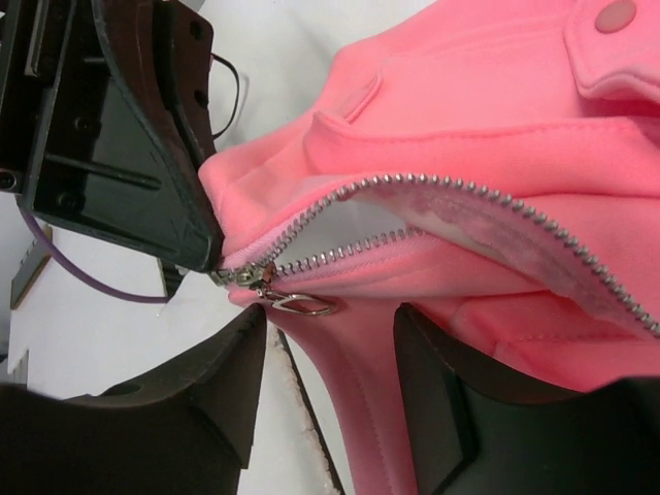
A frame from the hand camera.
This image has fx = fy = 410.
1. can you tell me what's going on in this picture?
a pink garment with a partly open metal zipper is held at one end by a black gripper at the upper left, while two open black fingers reach in from the bottom.
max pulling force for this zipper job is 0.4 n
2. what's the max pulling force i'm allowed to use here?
0.4 n
3. How far does the spot at <446, 476> lie from the point of view of this shot in mm? No need to be exact. Answer in JSON.
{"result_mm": 81}
4. need distance the spot at <357, 402> to the slider at pixel <242, 274>
(Unit: mm) No need to be exact. Answer in JSON.
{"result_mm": 67}
5. depth of the slider at pixel <242, 274>
(Unit: mm) No need to be exact. Answer in JSON.
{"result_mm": 128}
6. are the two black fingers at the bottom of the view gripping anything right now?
no, they're open with nothing clamped between them, just near the pink fabric and the zipper pull.
